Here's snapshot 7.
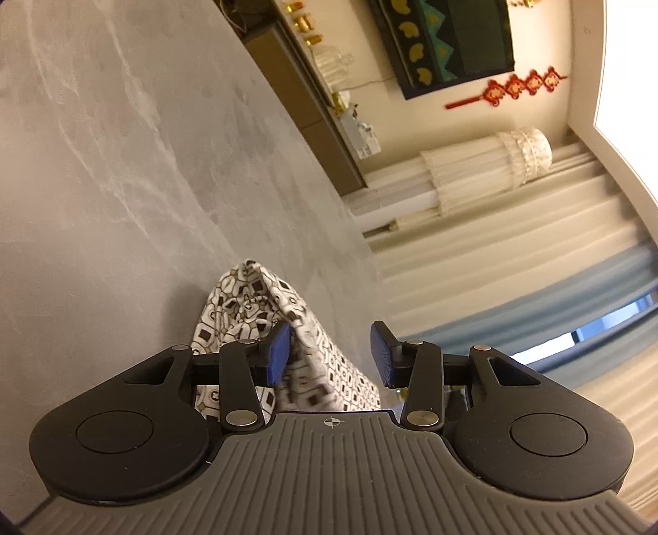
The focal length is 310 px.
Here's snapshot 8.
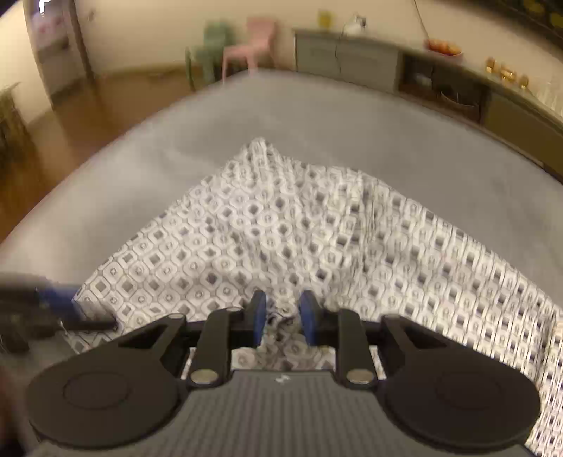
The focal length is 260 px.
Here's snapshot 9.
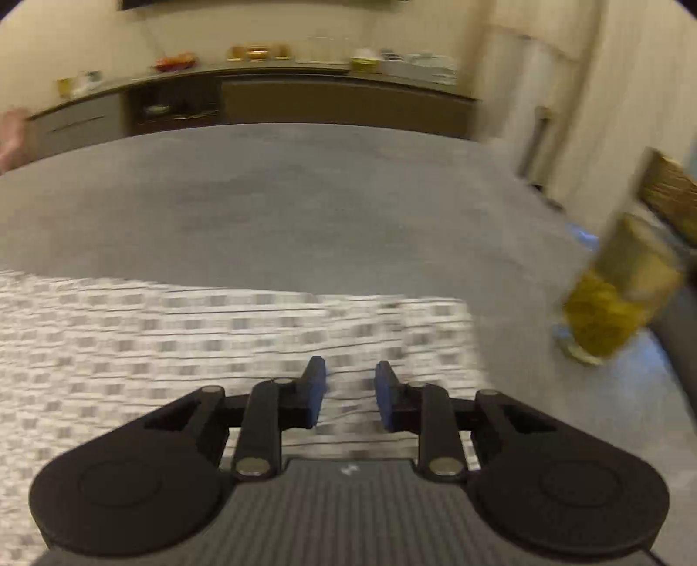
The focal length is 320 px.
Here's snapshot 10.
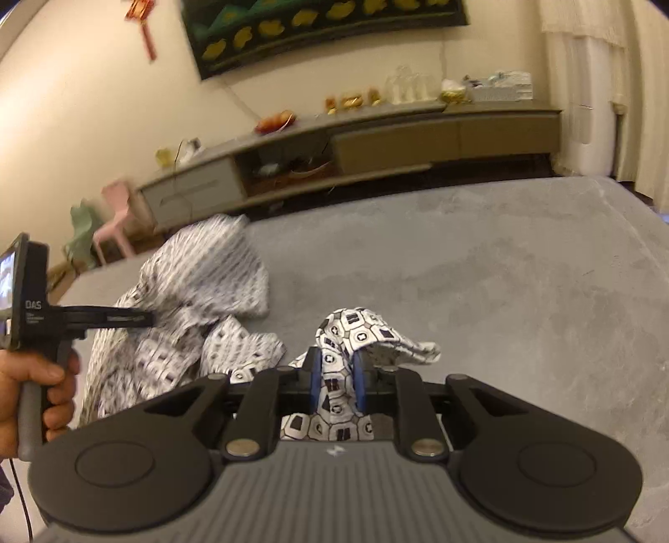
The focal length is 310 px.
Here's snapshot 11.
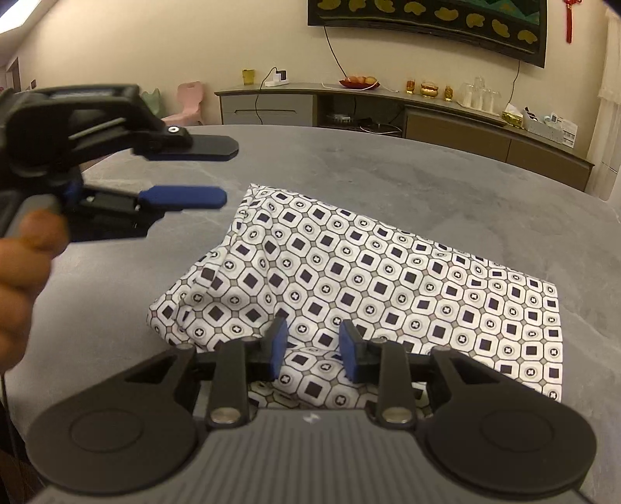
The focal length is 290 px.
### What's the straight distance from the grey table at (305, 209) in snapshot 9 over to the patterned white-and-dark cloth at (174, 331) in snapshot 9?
approx 0.16 m

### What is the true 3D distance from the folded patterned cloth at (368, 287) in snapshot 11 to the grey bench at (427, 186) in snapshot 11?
It comes to 0.26 m.

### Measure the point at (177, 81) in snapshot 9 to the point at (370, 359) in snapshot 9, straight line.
I'd say 1.70 m.

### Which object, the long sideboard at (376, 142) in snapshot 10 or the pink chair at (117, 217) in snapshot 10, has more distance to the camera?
The pink chair is more distant.

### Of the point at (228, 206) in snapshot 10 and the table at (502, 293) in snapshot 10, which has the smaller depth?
Pretty sure it's the table at (502, 293) in snapshot 10.

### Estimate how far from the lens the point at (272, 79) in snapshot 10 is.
Around 1.39 m.

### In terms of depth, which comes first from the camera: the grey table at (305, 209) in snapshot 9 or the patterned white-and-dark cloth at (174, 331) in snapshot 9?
The patterned white-and-dark cloth, I think.

